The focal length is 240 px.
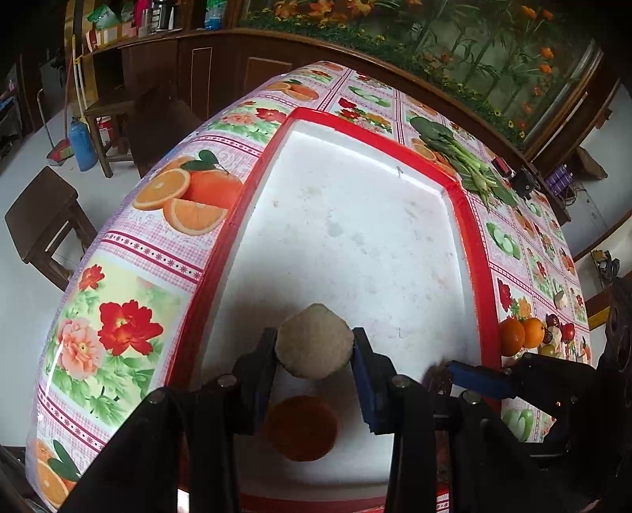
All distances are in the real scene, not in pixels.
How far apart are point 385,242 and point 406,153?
0.12 metres

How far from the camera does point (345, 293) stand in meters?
0.15

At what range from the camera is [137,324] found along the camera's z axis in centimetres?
10.7

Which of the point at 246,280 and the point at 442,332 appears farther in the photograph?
the point at 442,332

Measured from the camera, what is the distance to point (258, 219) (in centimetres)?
16.2

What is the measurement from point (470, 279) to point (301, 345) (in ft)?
0.58

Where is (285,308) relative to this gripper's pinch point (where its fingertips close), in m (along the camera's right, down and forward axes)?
(-0.016, -0.013, 0.009)

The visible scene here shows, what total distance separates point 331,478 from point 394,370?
0.268ft

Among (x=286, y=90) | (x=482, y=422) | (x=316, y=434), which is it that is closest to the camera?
(x=482, y=422)

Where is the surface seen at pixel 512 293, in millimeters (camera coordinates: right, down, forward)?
(243, 27, 221)

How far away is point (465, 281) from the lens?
193mm

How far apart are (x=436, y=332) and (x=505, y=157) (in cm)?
149.8

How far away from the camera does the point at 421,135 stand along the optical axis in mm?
331

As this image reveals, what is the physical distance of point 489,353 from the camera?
14.5 cm

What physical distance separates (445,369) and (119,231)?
0.24 m

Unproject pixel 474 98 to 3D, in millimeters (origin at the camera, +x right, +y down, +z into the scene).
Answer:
(851, -912, 809)

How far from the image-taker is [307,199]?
18.3 cm

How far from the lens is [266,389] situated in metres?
0.09

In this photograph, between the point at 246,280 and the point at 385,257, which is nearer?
the point at 246,280

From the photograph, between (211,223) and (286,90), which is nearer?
(211,223)

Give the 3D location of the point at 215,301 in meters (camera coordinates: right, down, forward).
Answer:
(-0.052, 0.016, 0.122)

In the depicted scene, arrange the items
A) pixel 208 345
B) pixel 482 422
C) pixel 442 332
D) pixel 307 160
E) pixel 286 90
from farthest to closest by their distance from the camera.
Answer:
pixel 286 90 → pixel 307 160 → pixel 442 332 → pixel 208 345 → pixel 482 422

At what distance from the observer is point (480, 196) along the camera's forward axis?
0.30 meters

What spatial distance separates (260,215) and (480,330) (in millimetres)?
196

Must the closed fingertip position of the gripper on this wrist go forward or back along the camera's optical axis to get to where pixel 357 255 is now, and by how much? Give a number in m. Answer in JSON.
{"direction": "forward", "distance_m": 0.041}

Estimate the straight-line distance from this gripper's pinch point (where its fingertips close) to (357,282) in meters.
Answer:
0.05

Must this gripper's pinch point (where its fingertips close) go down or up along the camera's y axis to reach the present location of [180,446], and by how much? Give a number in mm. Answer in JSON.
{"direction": "down", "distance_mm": 23}
